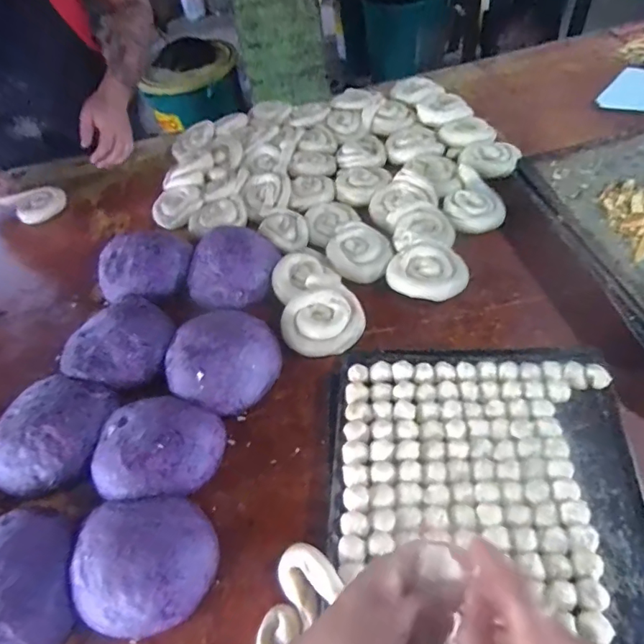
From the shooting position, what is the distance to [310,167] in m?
0.93

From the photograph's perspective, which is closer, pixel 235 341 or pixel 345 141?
pixel 235 341

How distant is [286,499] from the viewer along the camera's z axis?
557 mm

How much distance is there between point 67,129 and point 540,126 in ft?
3.63

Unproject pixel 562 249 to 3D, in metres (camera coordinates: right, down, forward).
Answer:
(0.355, -0.108, 0.677)

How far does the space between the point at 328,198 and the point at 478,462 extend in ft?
1.80

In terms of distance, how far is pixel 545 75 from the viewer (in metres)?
1.02

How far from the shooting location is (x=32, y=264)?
0.98 meters

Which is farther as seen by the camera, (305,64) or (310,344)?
(305,64)

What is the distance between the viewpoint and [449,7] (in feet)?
7.33

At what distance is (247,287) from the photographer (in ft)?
2.38

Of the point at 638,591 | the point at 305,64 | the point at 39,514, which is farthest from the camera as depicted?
the point at 305,64

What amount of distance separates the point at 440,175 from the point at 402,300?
0.29 m

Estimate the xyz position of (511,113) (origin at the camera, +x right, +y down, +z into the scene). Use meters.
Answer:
(0.418, -0.460, 1.012)

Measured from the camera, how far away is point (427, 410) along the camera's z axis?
558 millimetres

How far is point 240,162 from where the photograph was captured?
37.01 inches

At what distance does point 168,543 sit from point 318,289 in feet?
1.27

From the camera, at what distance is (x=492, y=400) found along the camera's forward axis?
0.56 metres

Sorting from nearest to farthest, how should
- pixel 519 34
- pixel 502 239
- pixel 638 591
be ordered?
pixel 638 591 → pixel 502 239 → pixel 519 34

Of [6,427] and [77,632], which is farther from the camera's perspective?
[6,427]

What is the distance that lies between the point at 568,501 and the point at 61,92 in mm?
1263

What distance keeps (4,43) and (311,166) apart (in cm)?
61.7

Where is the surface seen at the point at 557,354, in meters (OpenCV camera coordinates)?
(0.301, 0.042, 0.587)
